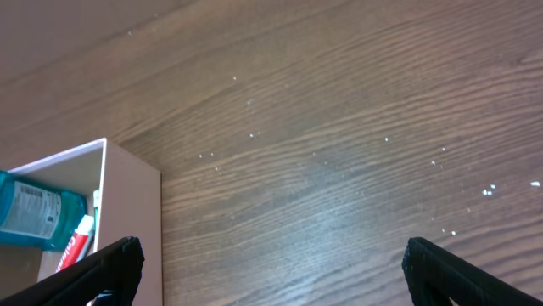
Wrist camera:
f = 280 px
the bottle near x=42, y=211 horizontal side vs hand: Left
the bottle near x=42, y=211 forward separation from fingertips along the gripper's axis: 19 cm
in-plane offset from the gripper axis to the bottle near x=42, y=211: Left by 27 cm, then down by 13 cm
